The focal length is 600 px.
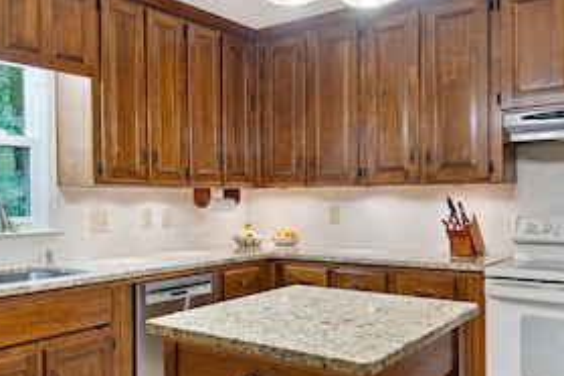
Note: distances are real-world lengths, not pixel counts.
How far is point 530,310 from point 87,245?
2302 millimetres

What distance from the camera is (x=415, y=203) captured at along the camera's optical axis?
4.05 meters

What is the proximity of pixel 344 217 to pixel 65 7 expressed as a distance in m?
2.36

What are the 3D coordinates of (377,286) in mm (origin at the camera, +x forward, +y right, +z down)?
(3397, 499, 543)

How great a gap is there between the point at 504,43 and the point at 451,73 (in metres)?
0.30

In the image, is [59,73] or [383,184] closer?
[59,73]

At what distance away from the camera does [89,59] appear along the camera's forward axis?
3.00 metres

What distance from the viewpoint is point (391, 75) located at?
12.3ft

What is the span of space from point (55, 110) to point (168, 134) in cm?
68

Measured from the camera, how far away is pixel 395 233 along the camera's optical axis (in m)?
4.11

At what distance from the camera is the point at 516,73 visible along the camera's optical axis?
11.1 ft

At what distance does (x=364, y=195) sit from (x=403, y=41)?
3.51 ft

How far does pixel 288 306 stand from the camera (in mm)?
1809

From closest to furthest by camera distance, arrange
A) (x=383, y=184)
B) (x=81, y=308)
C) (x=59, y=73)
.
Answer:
(x=81, y=308), (x=59, y=73), (x=383, y=184)

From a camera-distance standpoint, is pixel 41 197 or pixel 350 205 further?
pixel 350 205

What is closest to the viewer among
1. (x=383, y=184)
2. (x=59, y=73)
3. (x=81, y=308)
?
(x=81, y=308)

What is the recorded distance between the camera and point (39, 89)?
124 inches

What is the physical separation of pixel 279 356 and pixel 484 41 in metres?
2.65

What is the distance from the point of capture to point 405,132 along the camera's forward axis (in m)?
3.72

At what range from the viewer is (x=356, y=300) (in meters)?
1.94

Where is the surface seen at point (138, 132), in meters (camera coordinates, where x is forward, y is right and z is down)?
(3.30, -0.82, -0.31)

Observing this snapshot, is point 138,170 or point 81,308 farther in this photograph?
point 138,170

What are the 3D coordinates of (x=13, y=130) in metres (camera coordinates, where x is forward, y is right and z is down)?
(3.04, -1.44, -0.31)
